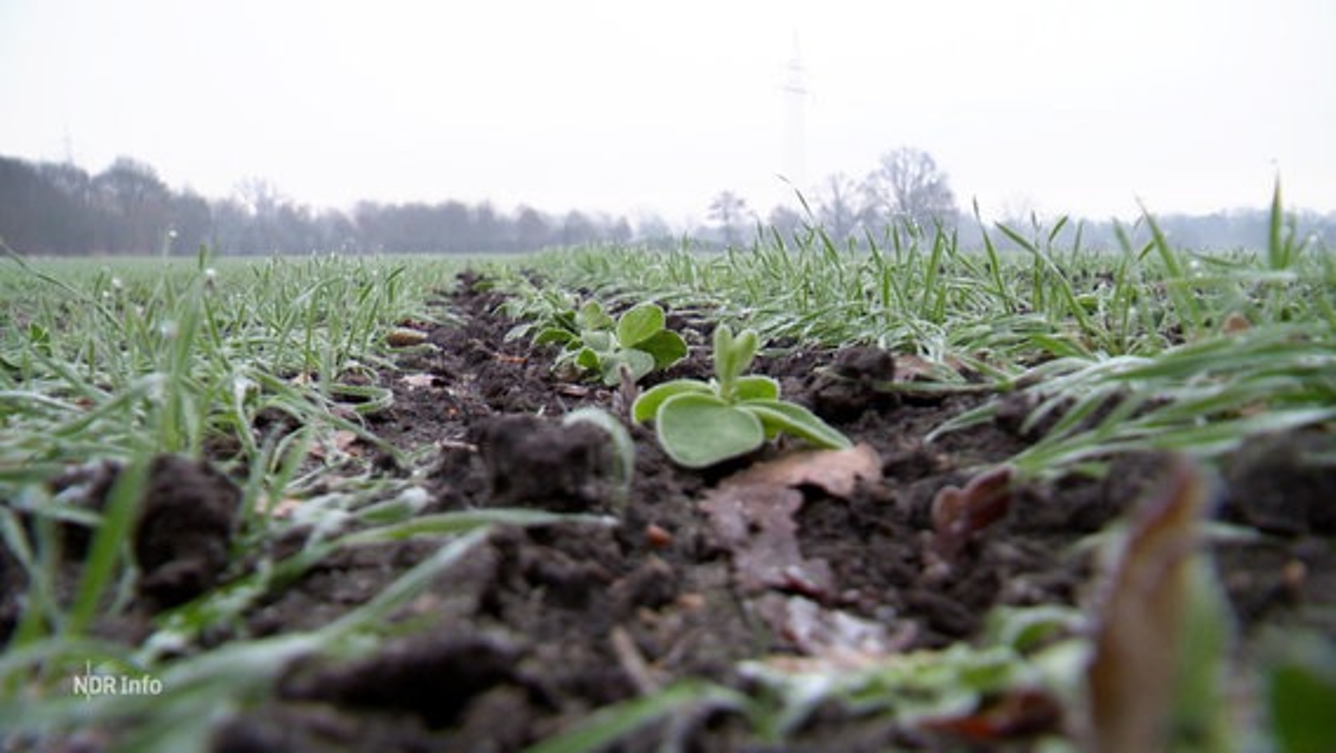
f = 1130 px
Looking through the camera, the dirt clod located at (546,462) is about 11 inches away.
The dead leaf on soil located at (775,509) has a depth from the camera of 12 inches.
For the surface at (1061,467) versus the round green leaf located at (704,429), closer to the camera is the surface at (1061,467).
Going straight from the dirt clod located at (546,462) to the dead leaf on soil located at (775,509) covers 3 inches.
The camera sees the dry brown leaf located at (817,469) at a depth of 12 inches.
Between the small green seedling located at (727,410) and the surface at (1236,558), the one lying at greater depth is the small green seedling located at (727,410).
